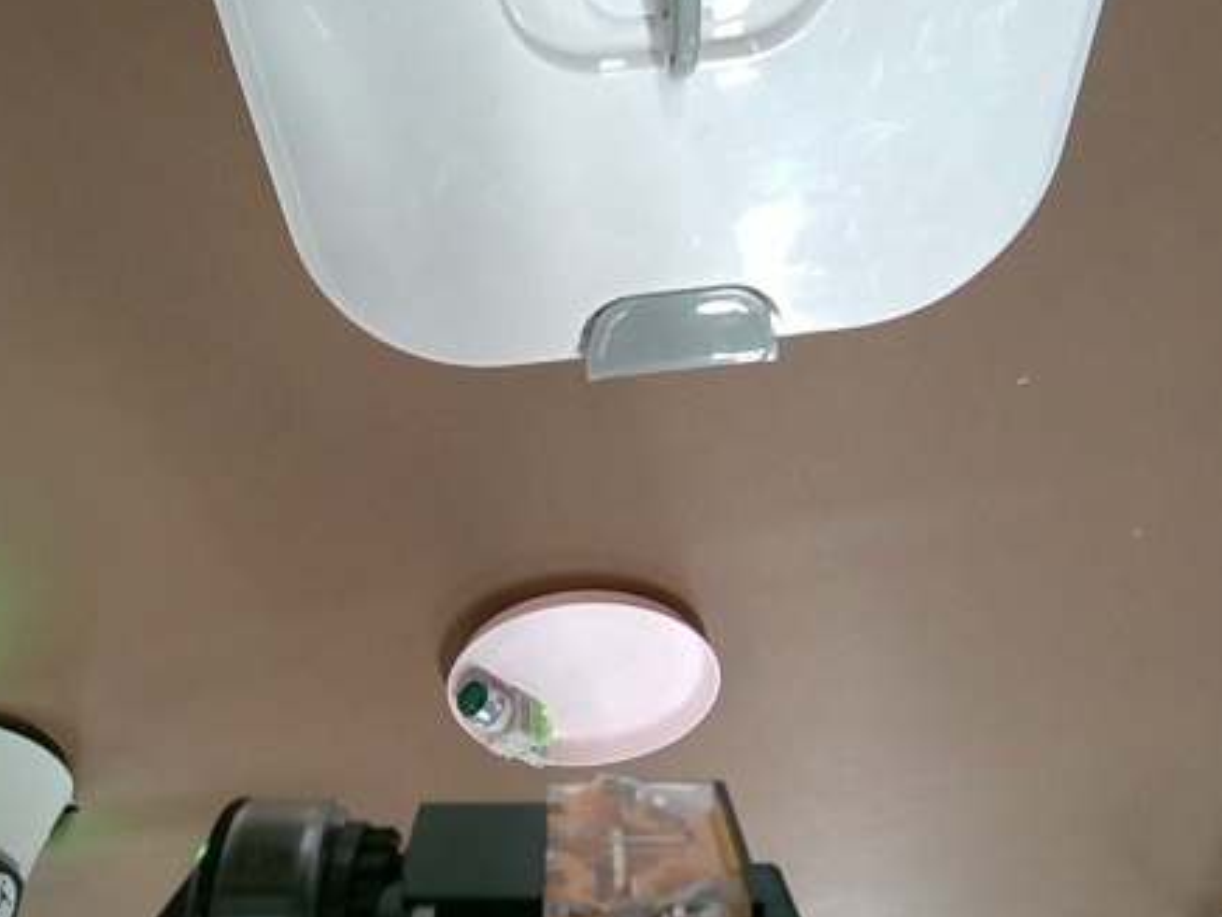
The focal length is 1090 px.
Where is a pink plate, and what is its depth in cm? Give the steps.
Position in the image: (623, 677)
Edges: (449, 680), (718, 680)
Size in pixels = 718 - 449 = 269 px
Actual size ≈ 18.0 cm
Distance = focal length * actual size / size in pixels = 1090 * 18.0 / 269 = 72.9 cm
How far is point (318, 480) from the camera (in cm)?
60.6
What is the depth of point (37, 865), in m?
0.904
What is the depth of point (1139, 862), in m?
0.990
